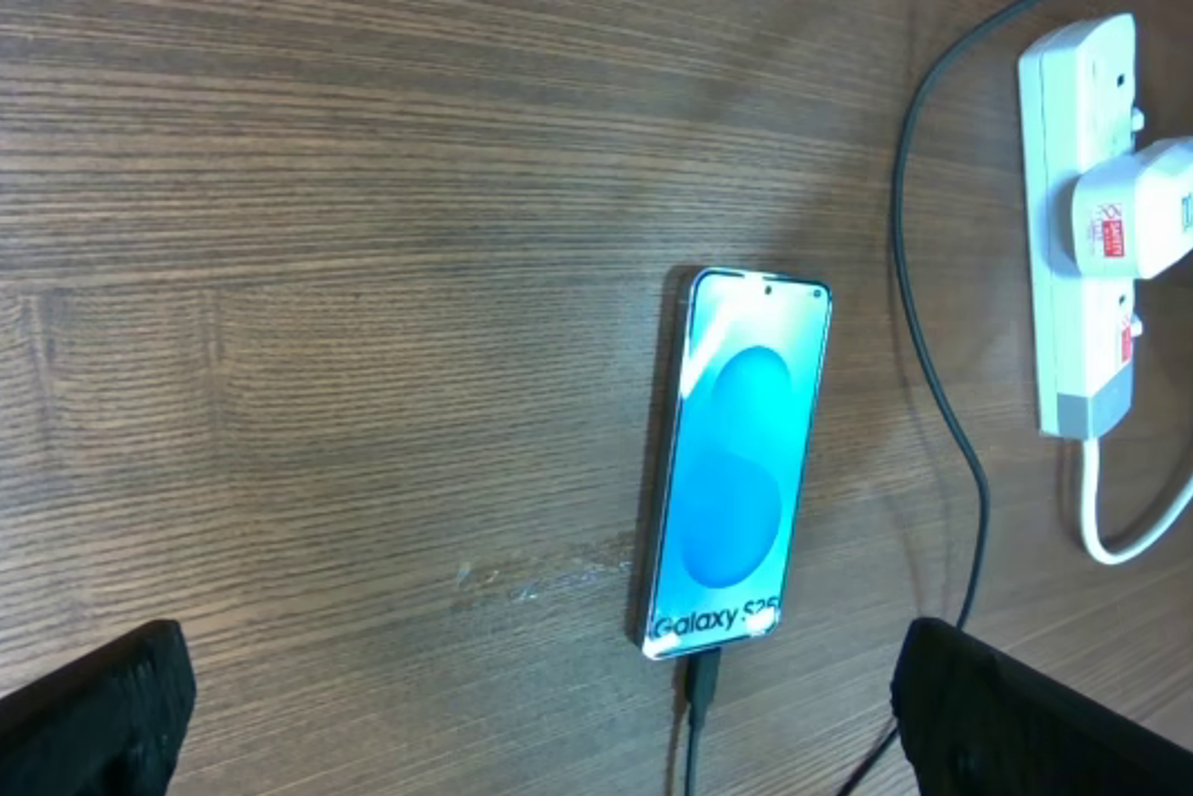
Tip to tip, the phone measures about 14.5 centimeters.
